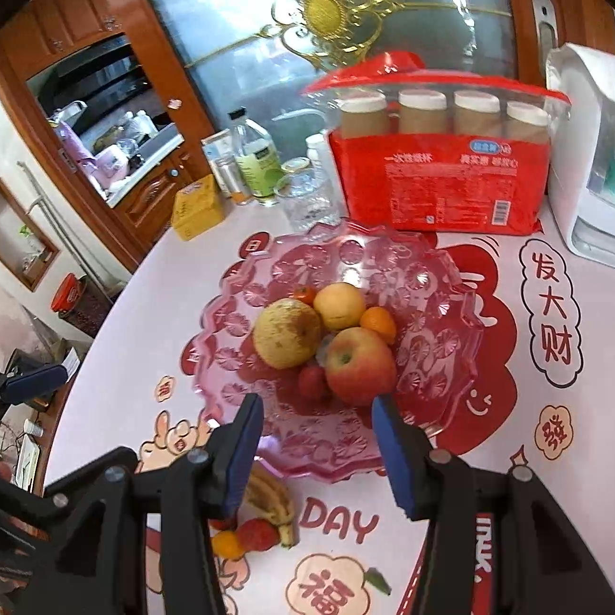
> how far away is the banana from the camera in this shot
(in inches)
8.6 inches
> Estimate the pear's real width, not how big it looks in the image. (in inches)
2.8 inches
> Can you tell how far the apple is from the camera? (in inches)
9.0 inches
